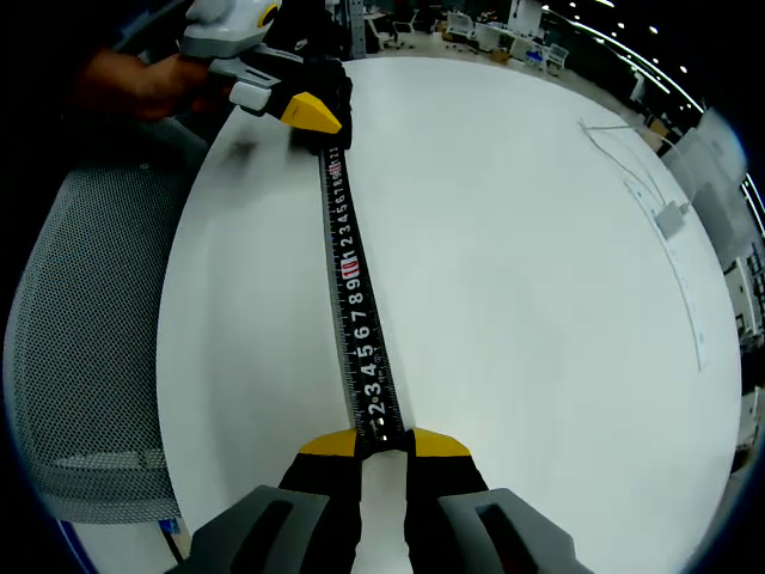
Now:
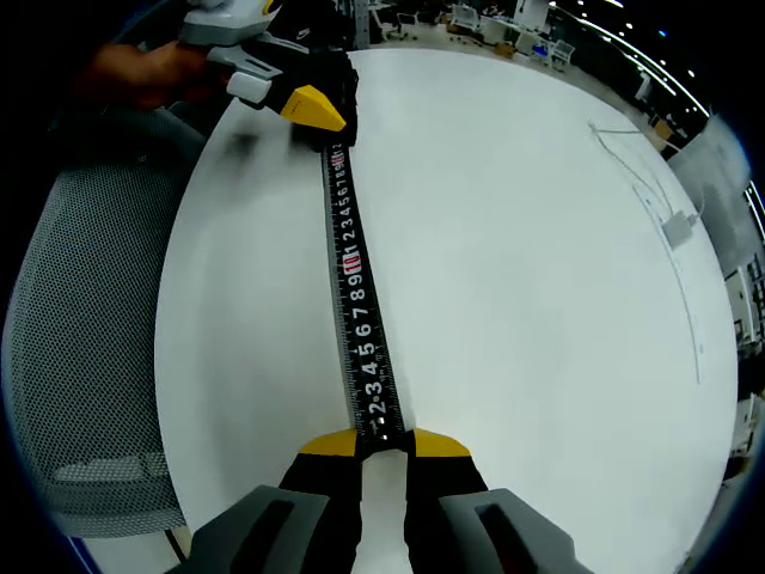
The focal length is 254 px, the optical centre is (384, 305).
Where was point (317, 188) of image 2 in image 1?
[315, 190]
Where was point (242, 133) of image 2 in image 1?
[242, 142]
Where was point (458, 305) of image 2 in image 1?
[451, 297]
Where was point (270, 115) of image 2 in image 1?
[270, 122]
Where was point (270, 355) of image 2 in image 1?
[268, 349]
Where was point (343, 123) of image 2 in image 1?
[339, 126]
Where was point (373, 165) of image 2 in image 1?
[368, 168]
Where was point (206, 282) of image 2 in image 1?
[207, 281]
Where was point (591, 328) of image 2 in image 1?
[588, 318]
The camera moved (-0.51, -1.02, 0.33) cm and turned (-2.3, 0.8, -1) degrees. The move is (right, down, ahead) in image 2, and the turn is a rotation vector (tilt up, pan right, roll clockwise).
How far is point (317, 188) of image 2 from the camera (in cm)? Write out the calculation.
In image 1: (315, 190)
Lens distortion: too large to triangulate
Estimated depth ≈ 17.5 cm
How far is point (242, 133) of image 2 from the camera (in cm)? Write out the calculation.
In image 1: (242, 142)
Lens distortion: too large to triangulate
Estimated depth ≈ 21.1 cm
